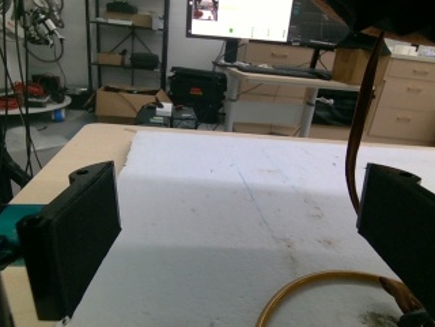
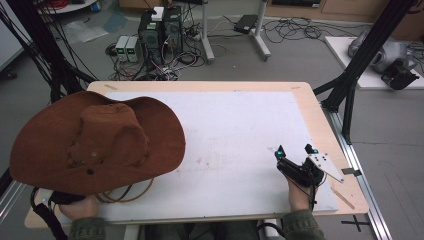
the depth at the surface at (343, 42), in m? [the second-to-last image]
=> 1.62 m
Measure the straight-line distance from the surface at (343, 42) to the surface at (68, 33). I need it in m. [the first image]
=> 2.64 m
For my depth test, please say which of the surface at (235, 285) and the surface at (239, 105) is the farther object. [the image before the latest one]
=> The surface at (239, 105)
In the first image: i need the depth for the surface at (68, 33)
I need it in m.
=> 2.93 m
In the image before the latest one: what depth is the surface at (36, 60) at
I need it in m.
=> 2.90 m
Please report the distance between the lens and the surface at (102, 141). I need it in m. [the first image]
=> 0.46 m
